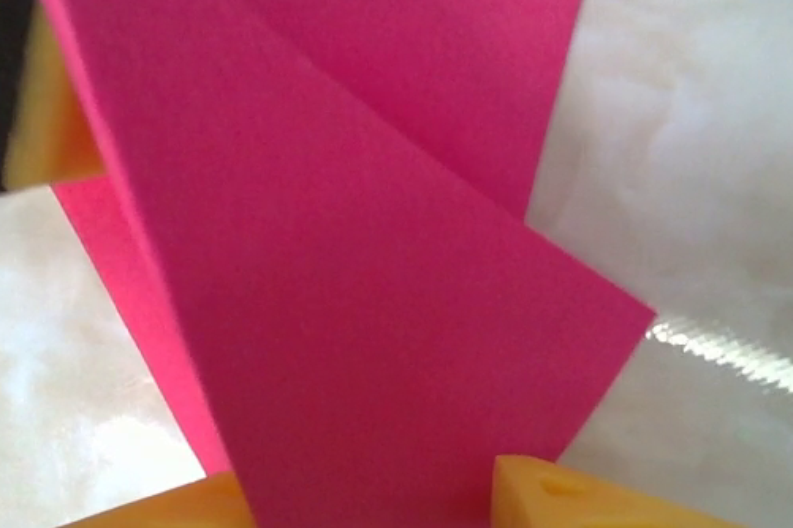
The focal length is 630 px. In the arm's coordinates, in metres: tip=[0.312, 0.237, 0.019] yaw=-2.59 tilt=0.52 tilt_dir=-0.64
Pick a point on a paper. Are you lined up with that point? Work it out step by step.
Paper: at (385, 334)
Going straight down, the gripper lands at: (399, 484)
Error right in the picture ≈ 0.002 m
Error up in the picture ≈ 0.024 m
Picture right, in the arm's axes = (cos(yaw), sin(yaw)) = (cos(-2.59), sin(-2.59)) = (-0.852, -0.524)
Picture up, in the arm's axes = (-sin(yaw), cos(yaw)) = (0.524, -0.852)
Move = error right × picture right + error up × picture up = 0.002 × (-0.852, -0.524) + 0.024 × (0.524, -0.852) = (0.011, -0.021) m
Goal = tip + move = (0.312, 0.237) + (0.011, -0.021) = (0.323, 0.216) m
Distance to move = √(0.011² + (-0.021)²) = 0.024 m
Lined up (within 0.02 m)? 0.024 ≥ 0.02, so no
